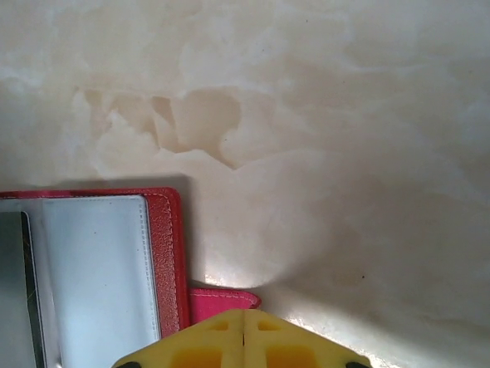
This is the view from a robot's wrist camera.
**Question:** What distance along the pointing axis separates the jaws from the small red folding wallet at <105, 291> (millimeters)? Tell me briefly.
**Answer:** Roughly 41 mm.

**Question:** The small red folding wallet at <105, 291> sideways from the fingers: how far (millimeters)? Tell me briefly.
**Answer:** 59 mm to the left or so.

